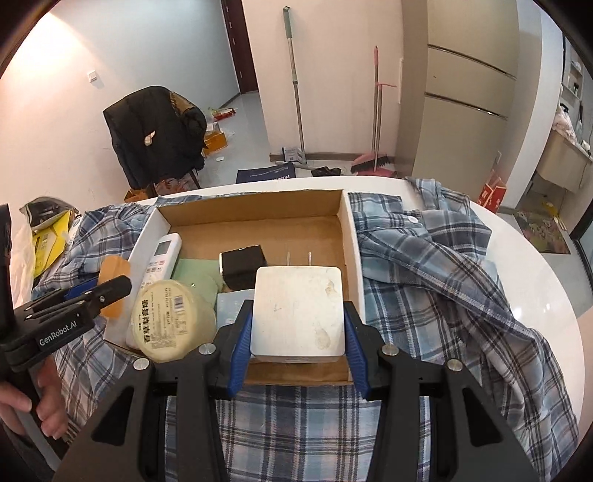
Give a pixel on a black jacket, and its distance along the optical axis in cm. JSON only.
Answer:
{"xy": [156, 134], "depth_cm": 103.2}

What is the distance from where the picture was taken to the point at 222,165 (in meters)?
1.799

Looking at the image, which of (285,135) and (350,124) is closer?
(350,124)

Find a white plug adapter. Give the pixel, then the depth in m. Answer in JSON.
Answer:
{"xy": [297, 312], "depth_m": 0.106}

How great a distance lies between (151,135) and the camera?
102.8cm

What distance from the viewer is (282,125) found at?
1.451 metres

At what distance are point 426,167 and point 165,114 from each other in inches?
59.12

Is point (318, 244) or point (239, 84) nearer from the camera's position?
point (318, 244)

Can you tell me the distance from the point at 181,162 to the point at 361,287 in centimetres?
145.6

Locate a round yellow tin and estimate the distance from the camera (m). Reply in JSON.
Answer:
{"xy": [172, 321], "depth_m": 0.145}

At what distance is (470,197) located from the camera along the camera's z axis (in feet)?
3.601

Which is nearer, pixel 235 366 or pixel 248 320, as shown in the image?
pixel 235 366

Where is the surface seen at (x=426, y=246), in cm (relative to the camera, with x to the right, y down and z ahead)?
(12.6, -0.1, 19.5)

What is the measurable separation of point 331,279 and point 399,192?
236 mm

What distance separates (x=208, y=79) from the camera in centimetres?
243.2

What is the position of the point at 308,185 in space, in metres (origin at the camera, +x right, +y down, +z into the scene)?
(0.018, -0.090, 0.319)

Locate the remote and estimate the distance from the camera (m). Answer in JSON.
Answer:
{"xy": [163, 256], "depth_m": 0.230}

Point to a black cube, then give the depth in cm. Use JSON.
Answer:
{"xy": [243, 265], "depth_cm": 20.2}

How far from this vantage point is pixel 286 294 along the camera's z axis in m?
0.111

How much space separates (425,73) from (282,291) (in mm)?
1127

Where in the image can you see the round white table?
(534,282)

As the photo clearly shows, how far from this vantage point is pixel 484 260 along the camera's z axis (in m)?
0.166

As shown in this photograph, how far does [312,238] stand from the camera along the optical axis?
9.64 inches
